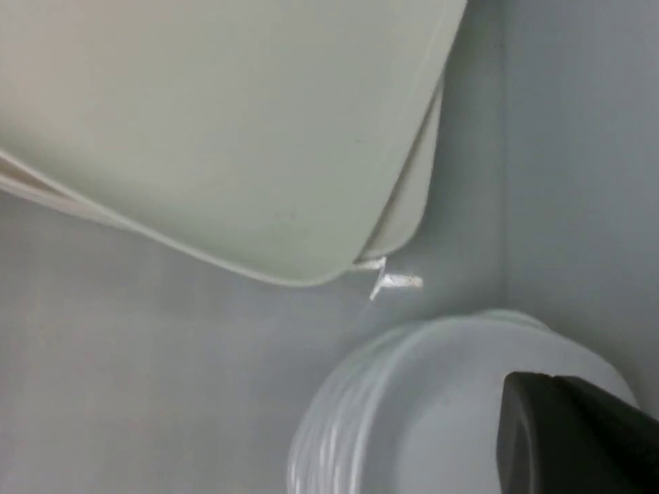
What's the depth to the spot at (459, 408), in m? Close to 0.26 meters.
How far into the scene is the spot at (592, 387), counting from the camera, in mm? Roughly 108 millimeters from the viewpoint.
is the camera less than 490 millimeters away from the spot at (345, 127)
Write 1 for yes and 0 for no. 1
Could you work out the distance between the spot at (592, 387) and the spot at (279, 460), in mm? roughly 224 millimeters
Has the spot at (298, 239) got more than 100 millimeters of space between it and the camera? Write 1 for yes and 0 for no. 1
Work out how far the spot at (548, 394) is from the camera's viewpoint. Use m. Somewhere near 0.10 meters.
